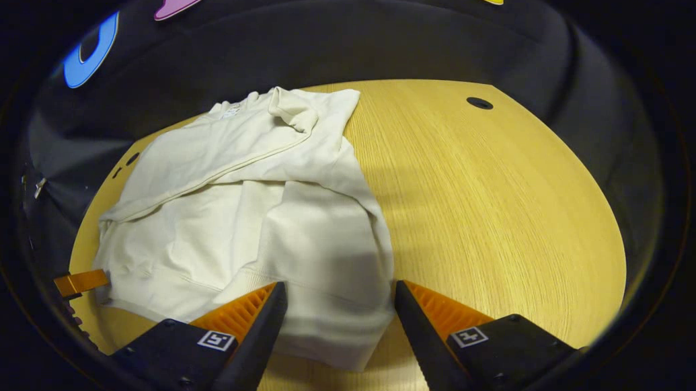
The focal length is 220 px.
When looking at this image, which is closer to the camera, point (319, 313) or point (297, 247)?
point (319, 313)

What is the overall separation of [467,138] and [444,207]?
14.3cm

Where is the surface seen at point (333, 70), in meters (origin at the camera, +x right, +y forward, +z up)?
(-0.026, 0.385, 0.300)

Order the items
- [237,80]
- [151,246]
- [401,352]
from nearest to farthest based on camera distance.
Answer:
[401,352]
[151,246]
[237,80]

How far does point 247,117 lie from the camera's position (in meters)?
0.33

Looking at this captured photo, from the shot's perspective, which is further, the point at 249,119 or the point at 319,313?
the point at 249,119

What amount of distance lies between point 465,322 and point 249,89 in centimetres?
54.9

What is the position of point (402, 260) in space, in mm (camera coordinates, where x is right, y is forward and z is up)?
(46, 169, -61)

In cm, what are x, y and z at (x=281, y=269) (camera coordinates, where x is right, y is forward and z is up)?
(-5.1, 15.4, -6.6)

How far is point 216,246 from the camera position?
18.8 cm

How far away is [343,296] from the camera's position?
0.457 ft

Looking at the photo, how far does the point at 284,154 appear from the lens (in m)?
0.24

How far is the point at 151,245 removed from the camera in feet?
0.61

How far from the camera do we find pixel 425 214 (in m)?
0.20

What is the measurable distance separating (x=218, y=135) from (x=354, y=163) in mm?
255

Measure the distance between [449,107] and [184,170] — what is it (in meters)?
0.45

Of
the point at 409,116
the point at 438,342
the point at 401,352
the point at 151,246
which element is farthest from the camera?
the point at 409,116

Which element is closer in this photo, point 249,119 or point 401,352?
point 401,352

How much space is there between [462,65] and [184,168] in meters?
0.60

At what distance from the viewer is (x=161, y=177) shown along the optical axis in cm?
25.4

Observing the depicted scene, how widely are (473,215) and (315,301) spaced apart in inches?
6.58

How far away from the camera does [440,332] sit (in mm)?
75

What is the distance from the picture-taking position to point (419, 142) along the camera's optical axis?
0.26m
